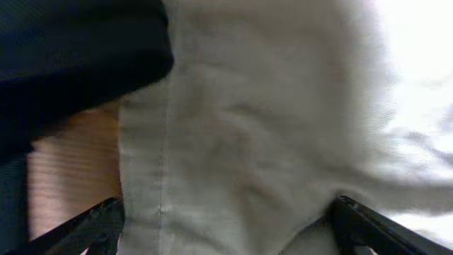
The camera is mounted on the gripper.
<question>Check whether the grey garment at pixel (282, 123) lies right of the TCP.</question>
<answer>yes</answer>
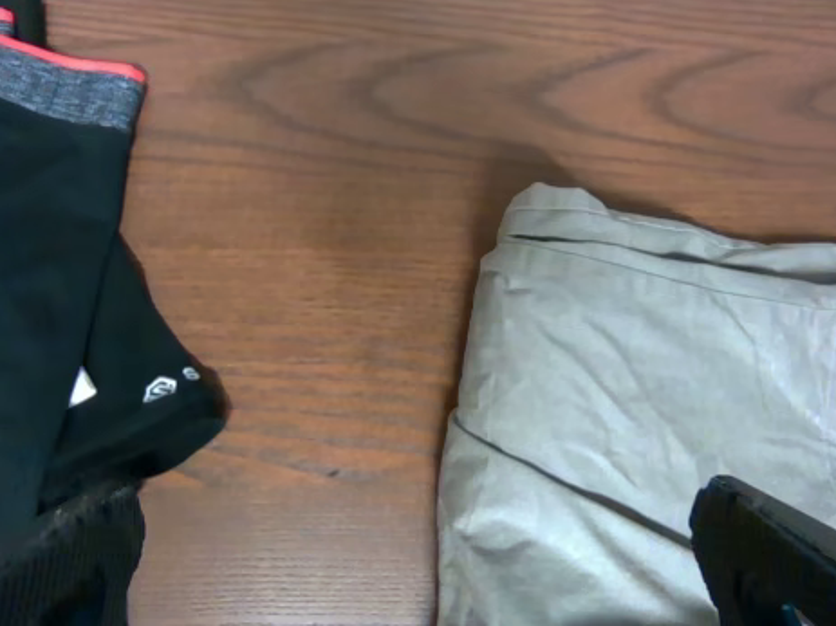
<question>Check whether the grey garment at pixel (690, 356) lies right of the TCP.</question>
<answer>yes</answer>
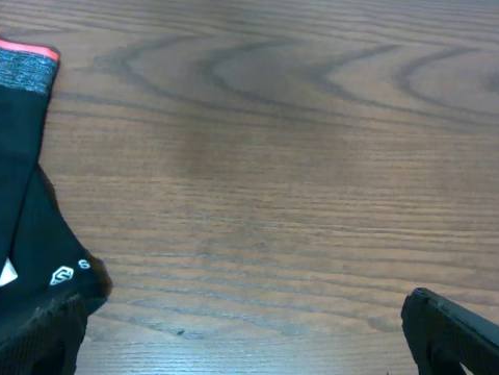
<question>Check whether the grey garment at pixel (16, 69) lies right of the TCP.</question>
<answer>no</answer>
